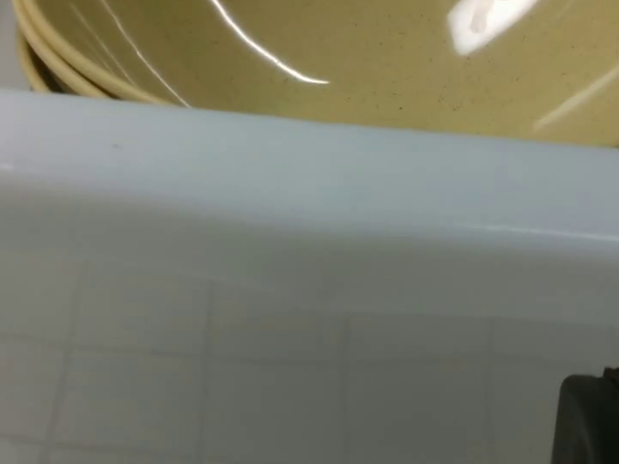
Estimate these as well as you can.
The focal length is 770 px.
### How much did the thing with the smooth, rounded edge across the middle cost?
The photo can't tell me what it cost.

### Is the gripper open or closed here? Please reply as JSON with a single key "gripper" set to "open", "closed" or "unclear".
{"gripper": "unclear"}

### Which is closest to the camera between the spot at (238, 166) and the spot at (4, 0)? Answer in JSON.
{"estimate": "spot at (238, 166)"}

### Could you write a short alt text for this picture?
Close-up of shiny mustard-yellow dishware behind a glossy white rim, with a pale grid-lined surface below.

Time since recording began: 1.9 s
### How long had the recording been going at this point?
1.9 s

